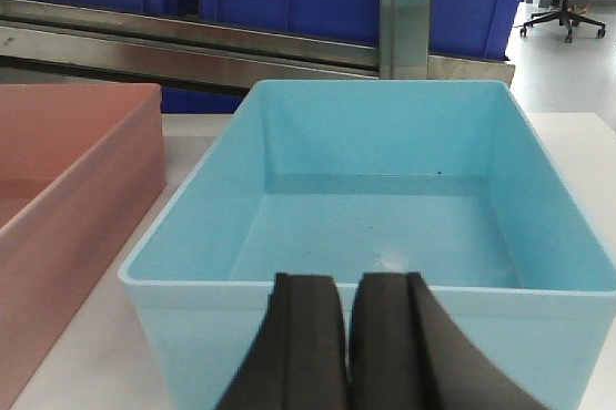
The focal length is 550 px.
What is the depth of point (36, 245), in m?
0.329
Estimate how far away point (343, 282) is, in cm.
41.0
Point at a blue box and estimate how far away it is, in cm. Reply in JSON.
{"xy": [377, 215], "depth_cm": 48.7}
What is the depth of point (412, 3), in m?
0.658
